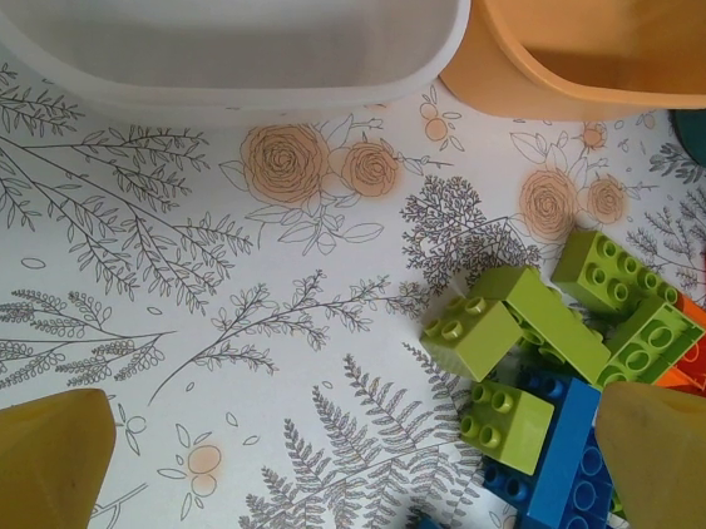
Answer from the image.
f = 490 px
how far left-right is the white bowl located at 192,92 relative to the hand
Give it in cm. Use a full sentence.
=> The left/right gap between the gripper fingers and the white bowl located at 192,92 measures 4.7 cm to the left.
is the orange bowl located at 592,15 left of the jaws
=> no
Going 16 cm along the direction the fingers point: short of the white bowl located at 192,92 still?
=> no
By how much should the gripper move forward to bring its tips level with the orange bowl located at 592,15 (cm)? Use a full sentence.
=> The fingertips would draw level with the orange bowl located at 592,15 after a forward move of 24.4 cm.
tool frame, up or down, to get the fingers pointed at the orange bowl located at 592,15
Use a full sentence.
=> In the gripper frame, the vertical direction toward the orange bowl located at 592,15 is up.
